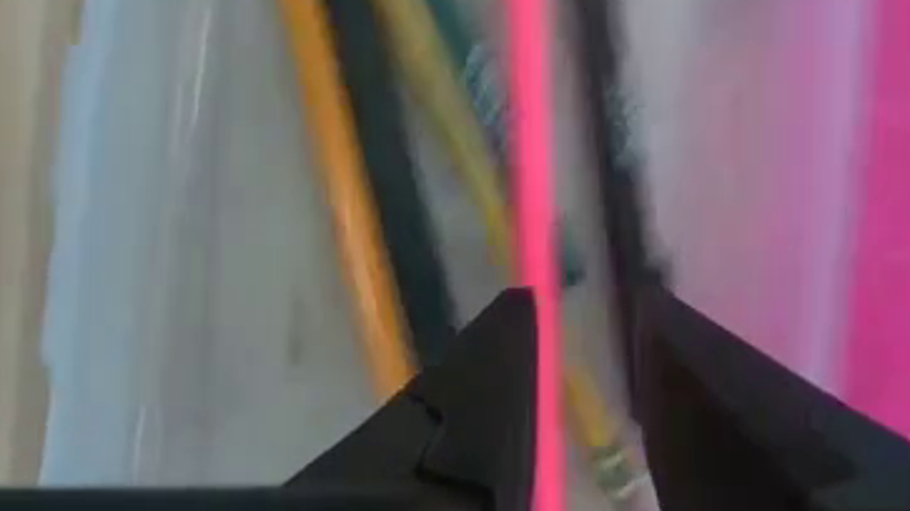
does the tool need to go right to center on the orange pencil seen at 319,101 No
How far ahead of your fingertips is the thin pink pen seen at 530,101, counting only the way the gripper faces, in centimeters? 7
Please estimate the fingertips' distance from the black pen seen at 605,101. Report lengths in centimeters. 7
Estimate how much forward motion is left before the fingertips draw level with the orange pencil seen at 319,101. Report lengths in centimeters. 6
